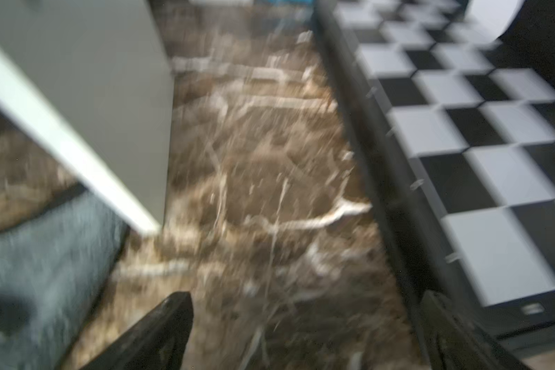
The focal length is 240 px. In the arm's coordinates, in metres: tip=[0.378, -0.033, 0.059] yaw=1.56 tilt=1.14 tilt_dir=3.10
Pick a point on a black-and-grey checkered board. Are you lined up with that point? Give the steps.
Black-and-grey checkered board: pixel (533, 189)
Spot straight below the gripper: (306, 320)
Offset right in the image ≈ 0.137 m
Offset up in the image ≈ 0.062 m
Image right, in the arm's axes = (cos(yaw), sin(yaw)) = (cos(1.56), sin(1.56)) = (0.011, 1.000)
Image up, in the arm's axes = (-sin(yaw), cos(yaw)) = (-1.000, 0.011)
Move = offset right × image right + offset up × image up = 0.137 × (0.011, 1.000) + 0.062 × (-1.000, 0.011) = (-0.060, 0.138) m
New position = tip + move = (0.378, -0.033) + (-0.060, 0.138) = (0.318, 0.105) m
Distance to move = √((-0.060)² + 0.138²) = 0.150 m
Lined up (within 0.02 m)? 0.150 ≥ 0.02, so no
